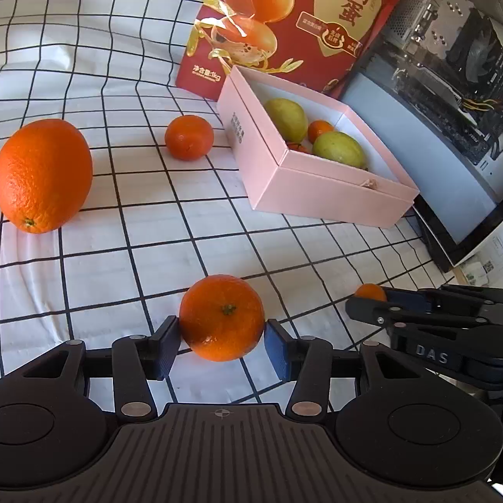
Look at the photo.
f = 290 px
If this photo were turned upside down, which would then appear lower in it: the mandarin near (x=222, y=317) or the red printed package near (x=298, y=43)? the red printed package
Scanning sideways across the image, starting from which edge, right or left, would the checked cloth near (x=143, y=232) turn up sooner? left
First claim: the red printed package near (x=298, y=43) is nearer the camera than the mandarin near (x=222, y=317). Second claim: the mandarin near (x=222, y=317) is nearer the camera than the red printed package near (x=298, y=43). Which is false, the first claim or the second claim? the first claim
